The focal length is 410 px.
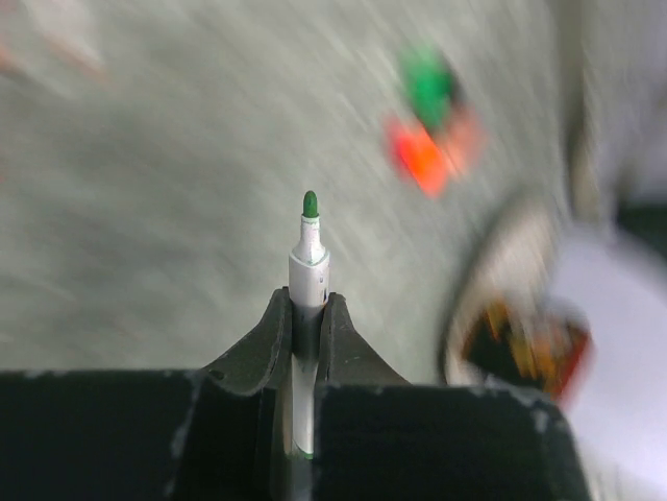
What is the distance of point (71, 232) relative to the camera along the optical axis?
16.4 centimetres

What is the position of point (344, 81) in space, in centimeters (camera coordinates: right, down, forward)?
(0.7, -9.8, 23.3)

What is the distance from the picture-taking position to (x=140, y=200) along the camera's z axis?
0.178 m

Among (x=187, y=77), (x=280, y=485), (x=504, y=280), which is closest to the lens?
(x=280, y=485)

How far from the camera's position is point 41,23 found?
5.33 inches

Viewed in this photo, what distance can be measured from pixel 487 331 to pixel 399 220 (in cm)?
21.4

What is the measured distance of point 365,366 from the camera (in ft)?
0.269

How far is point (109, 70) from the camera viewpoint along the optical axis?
6.06 inches

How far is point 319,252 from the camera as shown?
4.56 inches

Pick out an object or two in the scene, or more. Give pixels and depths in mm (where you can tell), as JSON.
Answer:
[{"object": "green nib", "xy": [310, 204]}, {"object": "white marker barrel", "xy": [310, 273], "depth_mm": 116}]

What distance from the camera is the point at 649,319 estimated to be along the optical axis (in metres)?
0.643

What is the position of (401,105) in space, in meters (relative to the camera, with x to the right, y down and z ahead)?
(0.047, -0.099, 0.273)

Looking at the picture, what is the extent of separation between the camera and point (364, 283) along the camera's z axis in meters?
0.314

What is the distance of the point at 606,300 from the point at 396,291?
53.0cm

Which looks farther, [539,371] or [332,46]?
[539,371]

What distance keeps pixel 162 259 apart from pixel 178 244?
0.010 metres

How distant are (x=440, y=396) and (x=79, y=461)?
28mm

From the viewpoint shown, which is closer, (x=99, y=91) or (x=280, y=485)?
(x=280, y=485)
